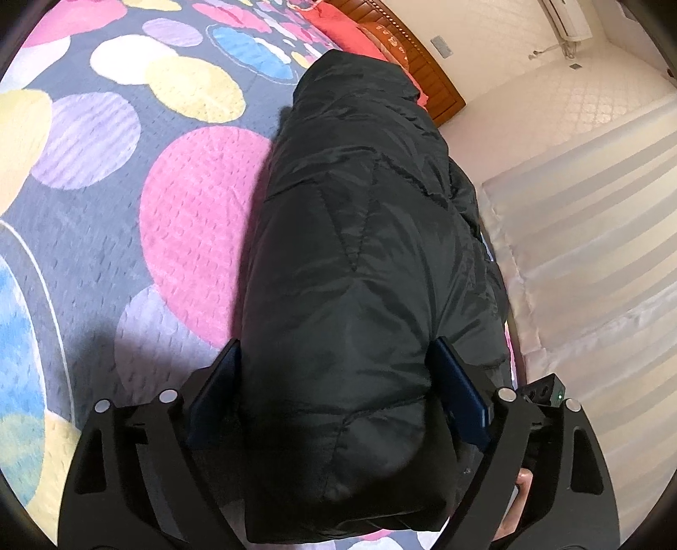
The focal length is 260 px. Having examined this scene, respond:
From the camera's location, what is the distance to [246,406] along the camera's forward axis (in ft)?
0.278

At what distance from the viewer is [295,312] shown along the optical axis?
0.087 meters

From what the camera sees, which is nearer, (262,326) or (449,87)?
(262,326)

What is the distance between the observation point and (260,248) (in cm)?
10.5

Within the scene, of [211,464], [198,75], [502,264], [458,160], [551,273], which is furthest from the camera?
[458,160]

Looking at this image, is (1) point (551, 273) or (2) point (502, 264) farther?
(2) point (502, 264)

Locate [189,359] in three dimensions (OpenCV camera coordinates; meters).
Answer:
(-0.063, 0.035, 0.092)

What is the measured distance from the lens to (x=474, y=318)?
0.409ft

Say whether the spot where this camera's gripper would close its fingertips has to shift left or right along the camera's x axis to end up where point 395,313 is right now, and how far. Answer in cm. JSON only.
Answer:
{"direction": "right", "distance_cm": 2.1}

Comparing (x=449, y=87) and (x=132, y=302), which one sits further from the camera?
(x=449, y=87)

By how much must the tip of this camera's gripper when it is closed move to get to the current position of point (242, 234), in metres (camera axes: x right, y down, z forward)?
(-0.055, -0.058, 0.011)

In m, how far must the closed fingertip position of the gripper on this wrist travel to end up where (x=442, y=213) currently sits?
0.088

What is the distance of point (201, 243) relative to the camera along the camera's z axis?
11.8cm

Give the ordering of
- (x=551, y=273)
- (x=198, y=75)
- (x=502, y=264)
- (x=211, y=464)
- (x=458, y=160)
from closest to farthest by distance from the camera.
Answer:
(x=211, y=464) < (x=198, y=75) < (x=551, y=273) < (x=502, y=264) < (x=458, y=160)

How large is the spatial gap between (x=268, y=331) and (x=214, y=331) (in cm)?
3.8

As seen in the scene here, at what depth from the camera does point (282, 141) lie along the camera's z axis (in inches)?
5.28

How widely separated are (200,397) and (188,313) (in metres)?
0.045

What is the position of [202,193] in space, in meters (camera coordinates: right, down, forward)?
(-0.077, -0.046, 0.127)

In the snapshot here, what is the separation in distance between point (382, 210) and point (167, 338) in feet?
0.342

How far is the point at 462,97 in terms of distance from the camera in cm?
141.7

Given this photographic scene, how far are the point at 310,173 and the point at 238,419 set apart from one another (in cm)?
10.8

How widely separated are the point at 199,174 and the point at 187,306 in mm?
79

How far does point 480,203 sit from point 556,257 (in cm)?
43.2

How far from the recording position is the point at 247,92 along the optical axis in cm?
19.7

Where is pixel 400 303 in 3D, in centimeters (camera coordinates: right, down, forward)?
(2.3, 1.1, 9.7)

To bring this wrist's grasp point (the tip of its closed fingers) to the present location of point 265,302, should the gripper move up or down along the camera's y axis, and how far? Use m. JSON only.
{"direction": "up", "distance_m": 0.024}

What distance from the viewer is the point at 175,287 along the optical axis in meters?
0.099
